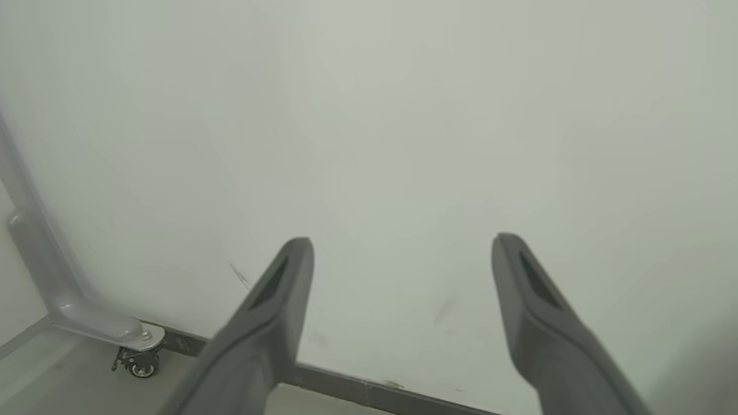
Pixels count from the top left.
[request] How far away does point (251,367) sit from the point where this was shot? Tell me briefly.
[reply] 0.076 meters from the camera.
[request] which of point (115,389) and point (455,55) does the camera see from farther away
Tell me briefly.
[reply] Point (115,389) is the farther one.
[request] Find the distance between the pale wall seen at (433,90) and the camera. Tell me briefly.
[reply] I'd say 0.368 meters.
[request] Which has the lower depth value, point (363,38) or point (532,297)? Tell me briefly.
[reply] Going with point (532,297).
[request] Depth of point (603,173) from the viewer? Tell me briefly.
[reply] I'd say 0.343 meters.
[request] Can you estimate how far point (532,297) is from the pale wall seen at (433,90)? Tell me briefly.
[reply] Looks like 0.302 meters.
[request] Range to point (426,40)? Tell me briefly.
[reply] About 0.352 meters from the camera.
